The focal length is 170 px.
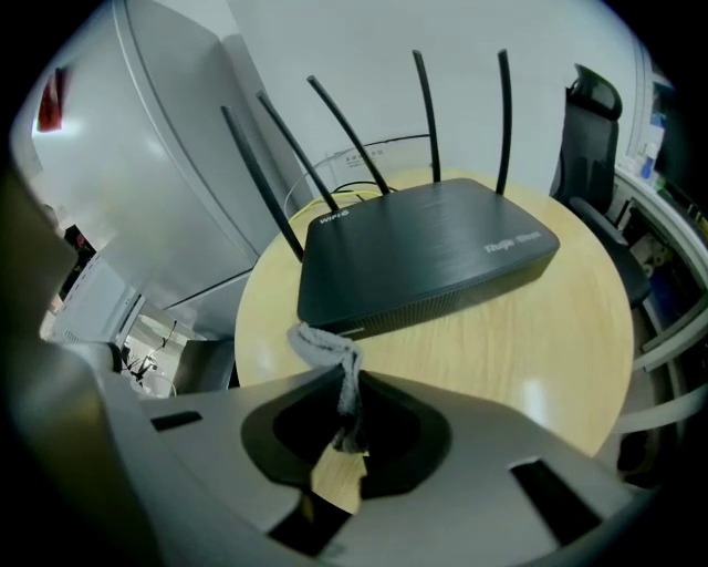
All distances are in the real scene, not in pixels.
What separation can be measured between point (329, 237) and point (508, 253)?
0.573 feet

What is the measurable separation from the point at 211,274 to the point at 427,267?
455 millimetres

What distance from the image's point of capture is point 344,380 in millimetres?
100

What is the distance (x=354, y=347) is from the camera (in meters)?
0.112

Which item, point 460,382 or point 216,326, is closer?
point 460,382

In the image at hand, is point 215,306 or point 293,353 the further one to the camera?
point 215,306

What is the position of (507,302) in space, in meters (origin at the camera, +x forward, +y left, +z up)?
(0.124, -0.144, -0.020)

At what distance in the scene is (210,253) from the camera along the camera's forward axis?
294mm

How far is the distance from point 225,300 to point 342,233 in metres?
0.432

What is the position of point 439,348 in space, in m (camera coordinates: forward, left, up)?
(0.123, -0.070, -0.055)

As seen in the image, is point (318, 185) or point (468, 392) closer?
point (468, 392)

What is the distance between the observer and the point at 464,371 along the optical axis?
0.105m

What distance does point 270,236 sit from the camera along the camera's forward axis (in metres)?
0.449

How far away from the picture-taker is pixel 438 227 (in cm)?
14.6

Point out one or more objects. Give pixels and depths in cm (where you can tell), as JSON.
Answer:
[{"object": "router", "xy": [426, 249], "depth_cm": 13.3}, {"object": "cloth", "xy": [323, 344], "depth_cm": 12.2}, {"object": "thin antennas", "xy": [428, 112]}, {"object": "round tabletop", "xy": [520, 344]}]

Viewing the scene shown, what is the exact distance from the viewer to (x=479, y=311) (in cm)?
12.9

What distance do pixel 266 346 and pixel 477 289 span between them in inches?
8.35

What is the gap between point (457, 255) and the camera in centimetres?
12.0
